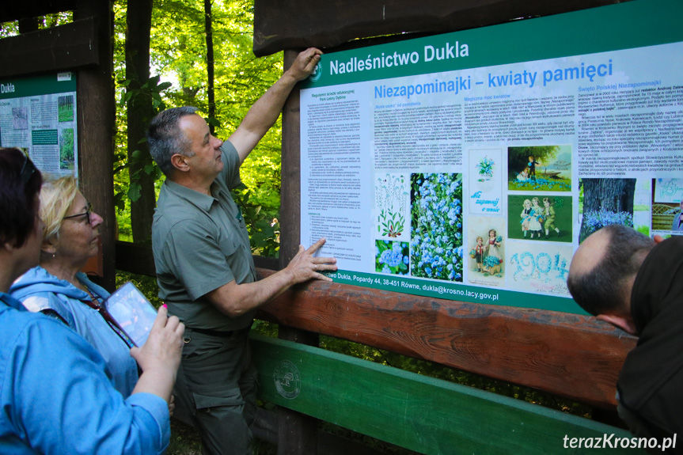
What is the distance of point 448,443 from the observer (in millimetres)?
2744

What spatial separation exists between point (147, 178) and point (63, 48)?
8.43 feet

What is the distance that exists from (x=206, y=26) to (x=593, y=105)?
5.77m

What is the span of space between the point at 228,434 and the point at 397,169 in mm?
1770

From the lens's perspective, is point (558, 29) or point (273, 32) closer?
point (558, 29)

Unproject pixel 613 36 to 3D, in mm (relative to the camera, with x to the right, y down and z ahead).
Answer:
(1095, -770, 2217)

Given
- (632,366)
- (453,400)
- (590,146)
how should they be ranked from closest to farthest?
1. (632,366)
2. (590,146)
3. (453,400)

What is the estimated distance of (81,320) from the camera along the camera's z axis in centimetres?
203

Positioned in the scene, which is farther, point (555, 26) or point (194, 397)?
point (194, 397)

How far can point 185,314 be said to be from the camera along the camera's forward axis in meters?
3.07

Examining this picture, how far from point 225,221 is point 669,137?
2180mm

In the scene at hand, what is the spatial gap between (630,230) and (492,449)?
4.80 feet

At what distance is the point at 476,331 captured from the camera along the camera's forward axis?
8.64 ft

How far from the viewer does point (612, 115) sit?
2213 mm

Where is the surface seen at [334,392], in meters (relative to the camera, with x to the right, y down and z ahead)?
(-0.04, 0.97, 3.22)

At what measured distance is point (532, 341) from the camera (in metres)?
2.47

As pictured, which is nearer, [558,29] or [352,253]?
[558,29]

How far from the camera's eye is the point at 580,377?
234cm

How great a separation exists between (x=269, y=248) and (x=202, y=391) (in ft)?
5.38

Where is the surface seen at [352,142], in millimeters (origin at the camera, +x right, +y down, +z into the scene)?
(62, -478, 3080)

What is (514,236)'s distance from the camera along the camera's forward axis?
8.17 ft

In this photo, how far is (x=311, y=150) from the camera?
3.30 m

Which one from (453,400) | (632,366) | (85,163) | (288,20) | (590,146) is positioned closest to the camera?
(632,366)
